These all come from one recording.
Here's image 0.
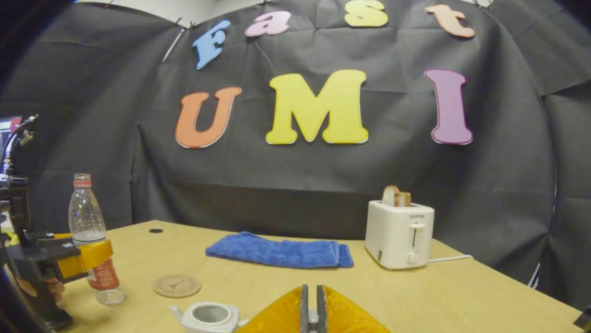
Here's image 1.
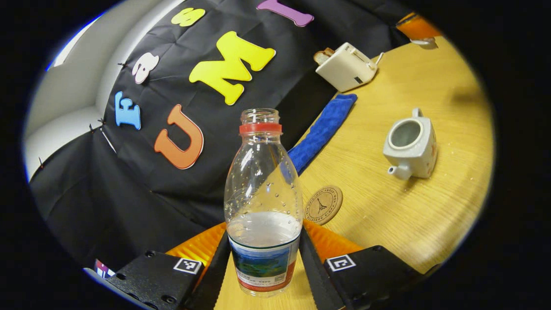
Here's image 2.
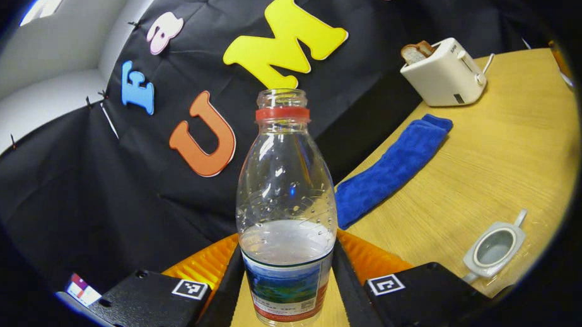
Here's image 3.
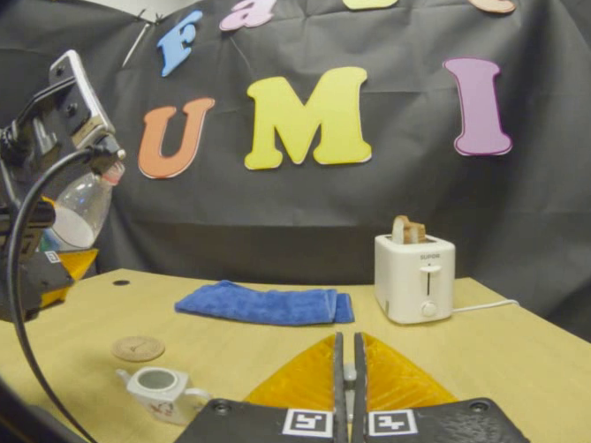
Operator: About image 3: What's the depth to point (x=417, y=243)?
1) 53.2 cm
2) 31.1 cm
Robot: 1) 53.2 cm
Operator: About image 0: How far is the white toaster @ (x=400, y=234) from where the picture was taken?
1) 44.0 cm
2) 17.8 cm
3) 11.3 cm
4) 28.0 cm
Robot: 1) 44.0 cm
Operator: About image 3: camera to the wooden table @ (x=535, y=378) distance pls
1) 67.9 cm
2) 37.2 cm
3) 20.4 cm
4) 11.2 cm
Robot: 3) 20.4 cm
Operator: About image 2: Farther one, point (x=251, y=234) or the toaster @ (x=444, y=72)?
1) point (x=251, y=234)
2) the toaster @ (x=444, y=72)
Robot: 2) the toaster @ (x=444, y=72)
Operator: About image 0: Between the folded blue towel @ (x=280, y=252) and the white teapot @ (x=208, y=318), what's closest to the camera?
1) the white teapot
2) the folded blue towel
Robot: 1) the white teapot
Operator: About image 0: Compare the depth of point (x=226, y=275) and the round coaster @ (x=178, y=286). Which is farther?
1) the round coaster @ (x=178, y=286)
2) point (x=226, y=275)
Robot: 2) point (x=226, y=275)
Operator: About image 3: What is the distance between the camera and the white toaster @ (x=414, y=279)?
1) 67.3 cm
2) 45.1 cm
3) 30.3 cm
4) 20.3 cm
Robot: 2) 45.1 cm
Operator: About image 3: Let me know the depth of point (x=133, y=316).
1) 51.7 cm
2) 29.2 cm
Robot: 1) 51.7 cm
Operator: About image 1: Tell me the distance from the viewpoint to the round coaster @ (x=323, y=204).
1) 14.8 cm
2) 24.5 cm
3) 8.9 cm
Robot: 2) 24.5 cm
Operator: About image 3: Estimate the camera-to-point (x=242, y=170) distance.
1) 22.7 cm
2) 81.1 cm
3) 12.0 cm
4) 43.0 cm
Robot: 2) 81.1 cm
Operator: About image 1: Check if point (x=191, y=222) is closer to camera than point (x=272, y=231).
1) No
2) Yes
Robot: 1) No
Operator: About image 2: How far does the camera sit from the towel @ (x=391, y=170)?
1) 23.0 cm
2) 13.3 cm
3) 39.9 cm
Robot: 3) 39.9 cm
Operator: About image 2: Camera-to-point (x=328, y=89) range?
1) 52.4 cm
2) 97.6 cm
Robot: 1) 52.4 cm
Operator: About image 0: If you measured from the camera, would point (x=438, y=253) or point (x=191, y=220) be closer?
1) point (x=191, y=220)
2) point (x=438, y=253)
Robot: 2) point (x=438, y=253)
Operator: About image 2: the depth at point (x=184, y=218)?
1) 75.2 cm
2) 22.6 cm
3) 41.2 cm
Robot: 1) 75.2 cm
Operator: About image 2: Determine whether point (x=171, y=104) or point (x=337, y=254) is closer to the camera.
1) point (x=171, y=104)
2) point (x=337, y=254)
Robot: 2) point (x=337, y=254)
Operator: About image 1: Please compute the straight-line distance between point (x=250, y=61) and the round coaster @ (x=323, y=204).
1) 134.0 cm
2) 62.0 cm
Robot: 2) 62.0 cm
